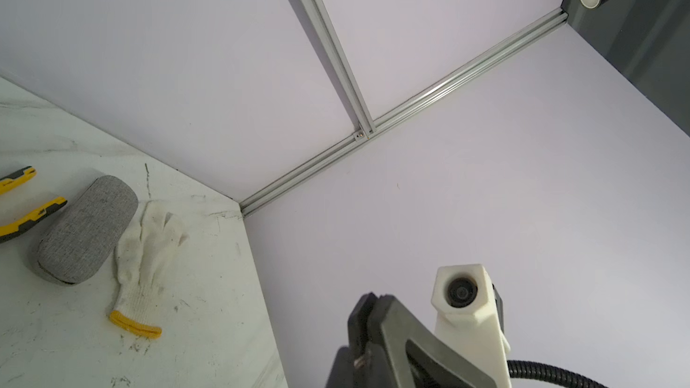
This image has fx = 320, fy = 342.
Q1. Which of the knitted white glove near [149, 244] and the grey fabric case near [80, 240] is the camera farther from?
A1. The knitted white glove is further.

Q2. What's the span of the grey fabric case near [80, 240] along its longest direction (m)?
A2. It's about 0.146 meters long.

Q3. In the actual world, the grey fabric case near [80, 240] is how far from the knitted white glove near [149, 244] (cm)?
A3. Around 12.0 centimeters, point to point.

